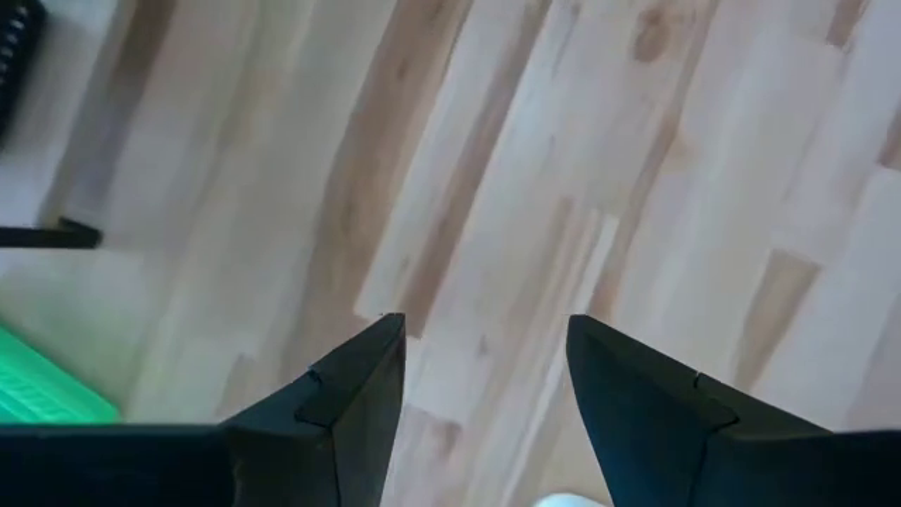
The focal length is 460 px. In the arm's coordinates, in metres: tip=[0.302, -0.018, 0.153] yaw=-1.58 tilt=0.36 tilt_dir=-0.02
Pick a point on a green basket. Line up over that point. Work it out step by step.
Green basket: pixel (45, 399)
Going straight down, the gripper lands at: (471, 292)
Gap right in the picture: about -0.228 m
Gap up in the picture: about -0.053 m
Picture right, in the arm's axes = (cos(yaw), sin(yaw)) = (cos(-1.58), sin(-1.58)) = (-0.009, -1.000)
Picture up, in the arm's axes = (-sin(yaw), cos(yaw)) = (1.000, -0.009)
Move = gap right * picture right + gap up * picture up = -0.228 * (-0.009, -1.000) + (-0.053) * (1.000, -0.009) = (-0.051, 0.228) m
Target = tip + move = (0.302, -0.018) + (-0.051, 0.228) = (0.251, 0.210) m
Length of the move = sqrt((-0.051)^2 + 0.228^2) = 0.234 m
Lined up to begin with (within 0.02 m)? 0.234 >= 0.02, so no
